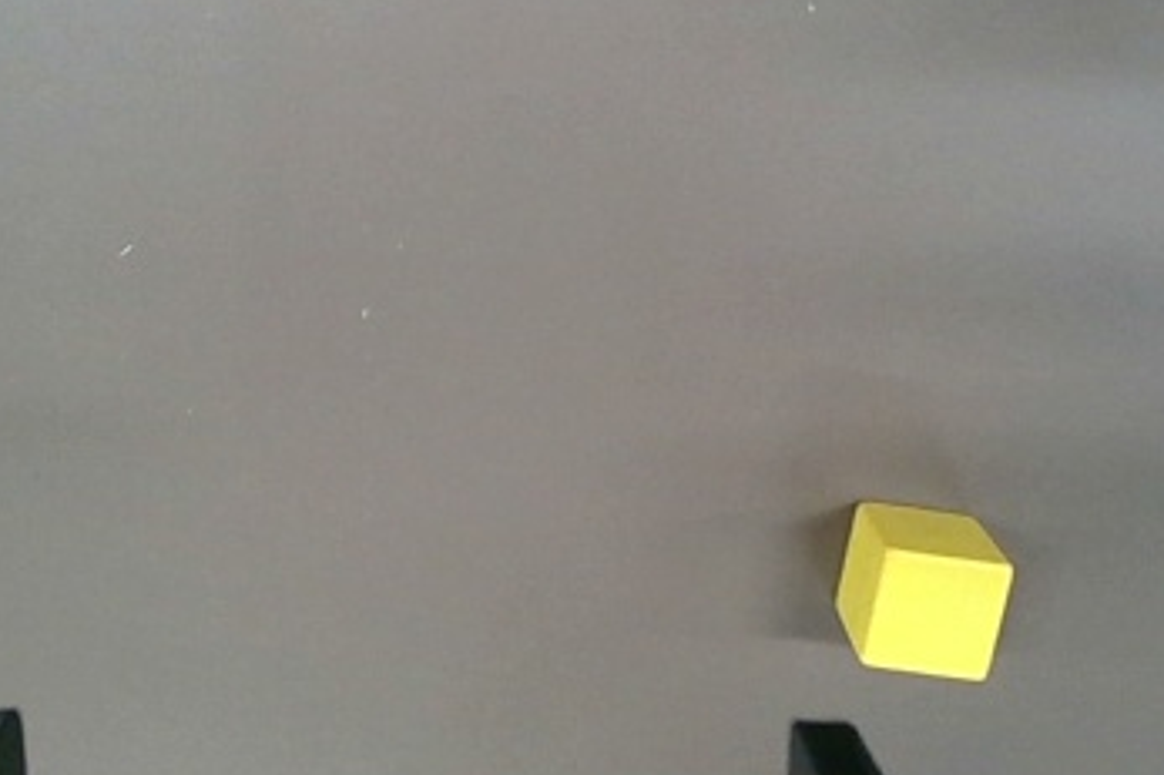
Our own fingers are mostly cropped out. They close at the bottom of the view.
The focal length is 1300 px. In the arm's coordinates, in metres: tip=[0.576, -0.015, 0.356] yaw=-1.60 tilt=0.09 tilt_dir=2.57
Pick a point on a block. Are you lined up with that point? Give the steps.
Block: at (924, 588)
Going straight down, the gripper lands at: (511, 255)
Offset right in the picture: about 0.158 m
Offset up in the picture: about -0.121 m
Picture right, in the arm's axes = (cos(yaw), sin(yaw)) = (cos(-1.60), sin(-1.60)) = (-0.029, -1.000)
Picture up, in the arm's axes = (-sin(yaw), cos(yaw)) = (1.000, -0.029)
Move = offset right * picture right + offset up * picture up = 0.158 * (-0.029, -1.000) + (-0.121) * (1.000, -0.029) = (-0.126, -0.154) m
Goal = tip + move = (0.576, -0.015) + (-0.126, -0.154) = (0.450, -0.169) m
Distance to move = sqrt((-0.126)^2 + (-0.154)^2) = 0.199 m
Lined up (within 0.02 m)? 0.199 >= 0.02, so no
